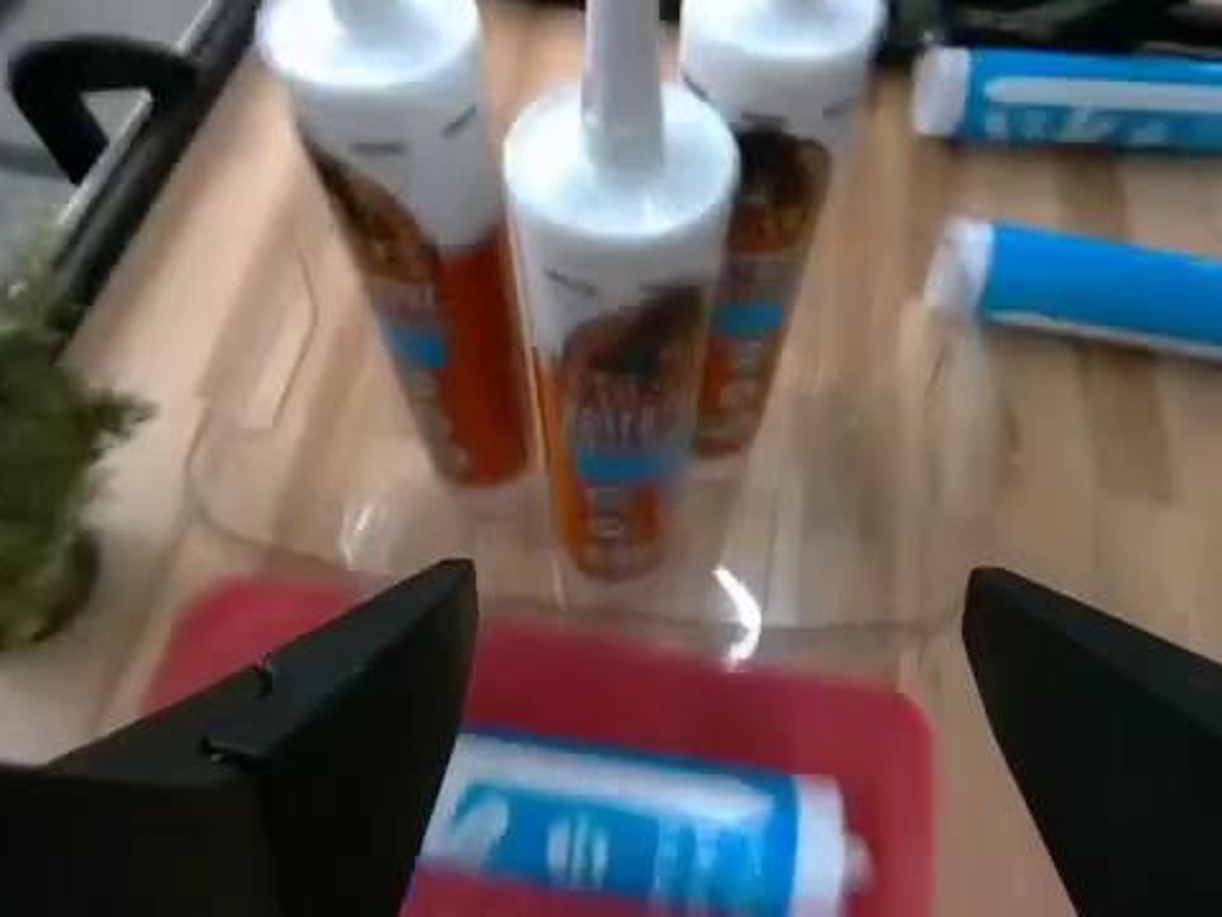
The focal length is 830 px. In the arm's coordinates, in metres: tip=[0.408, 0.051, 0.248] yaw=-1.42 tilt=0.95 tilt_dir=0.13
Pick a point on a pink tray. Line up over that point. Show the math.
Pink tray: at (566, 683)
Spot straight below the gripper: (679, 858)
Gap right in the image ≈ -0.039 m
Gap up in the image ≈ 0.055 m
Image right, in the arm's axes = (cos(yaw), sin(yaw)) = (cos(-1.42), sin(-1.42)) = (0.150, -0.989)
Image up, in the arm's axes = (-sin(yaw), cos(yaw)) = (0.989, 0.150)
Move = gap right * image right + gap up * image up = -0.039 * (0.150, -0.989) + 0.055 * (0.989, 0.150) = (0.049, 0.047) m
Target = tip + move = (0.408, 0.051) + (0.049, 0.047) = (0.457, 0.098) m
Distance to move = sqrt(0.049^2 + 0.047^2) = 0.068 m
Lined up already (within 0.02 m)? 0.068 >= 0.02, so no
